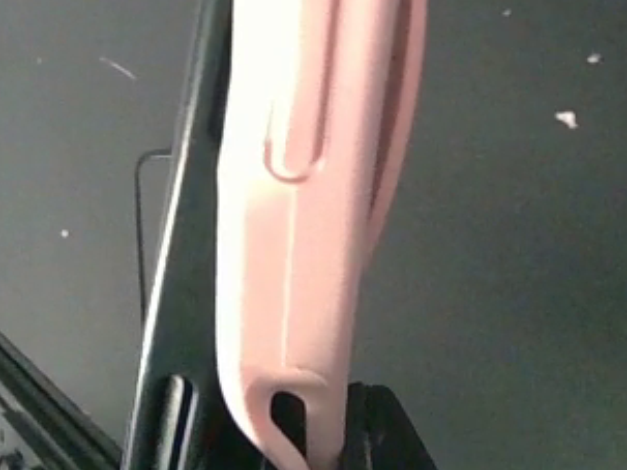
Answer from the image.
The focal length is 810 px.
The spot at (499, 162) sits 243 millimetres from the camera.
The phone case @ (327, 23) sits 61 millimetres from the camera.
The spot at (280, 386) sits 73 millimetres from the camera.
The spot at (218, 183) sits 70 millimetres from the camera.
The spot at (340, 292) sits 71 millimetres from the camera.
The spot at (526, 92) sits 232 millimetres from the camera.
The estimated depth of the spot at (11, 50) from the camera is 554 millimetres.
